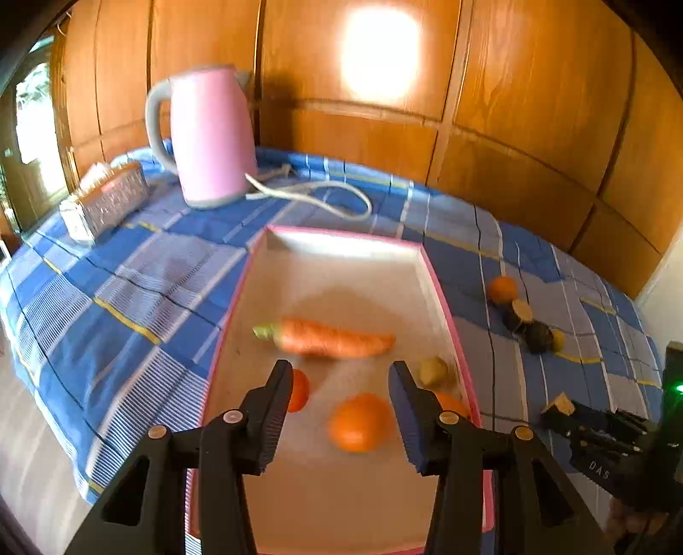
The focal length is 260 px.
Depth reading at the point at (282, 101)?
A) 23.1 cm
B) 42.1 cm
B
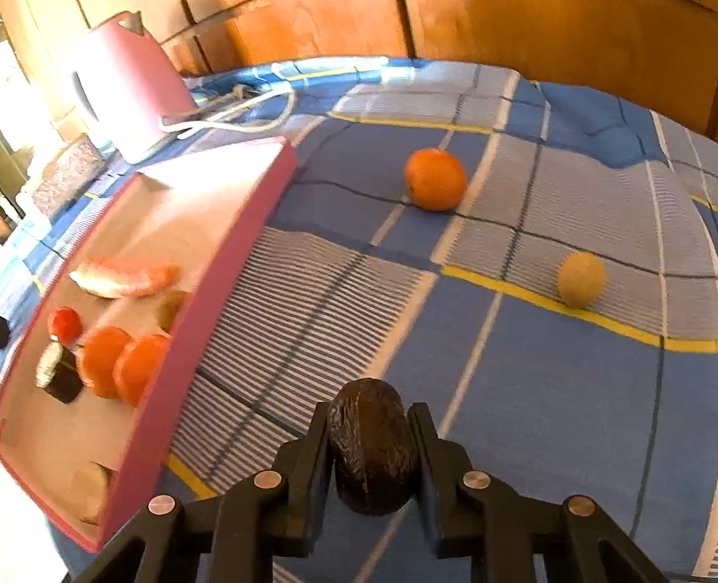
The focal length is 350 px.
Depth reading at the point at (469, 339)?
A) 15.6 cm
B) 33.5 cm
A
